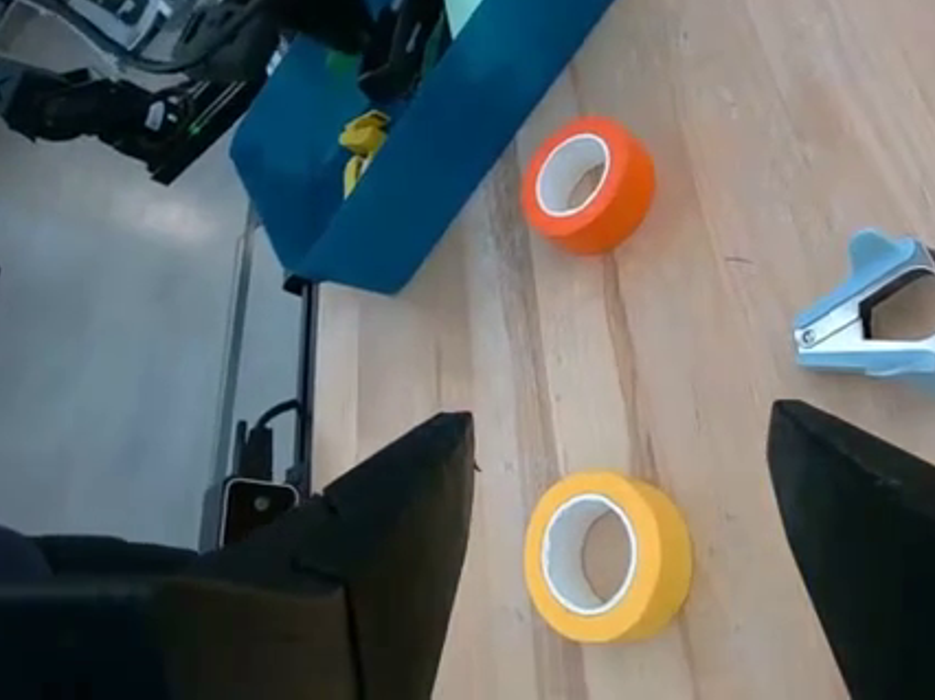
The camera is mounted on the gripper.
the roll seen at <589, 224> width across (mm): 60
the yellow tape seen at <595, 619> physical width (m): 0.064
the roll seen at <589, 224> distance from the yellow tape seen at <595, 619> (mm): 163
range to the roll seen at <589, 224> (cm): 31.9
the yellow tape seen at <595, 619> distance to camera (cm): 25.1
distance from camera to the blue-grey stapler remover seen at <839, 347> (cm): 23.7
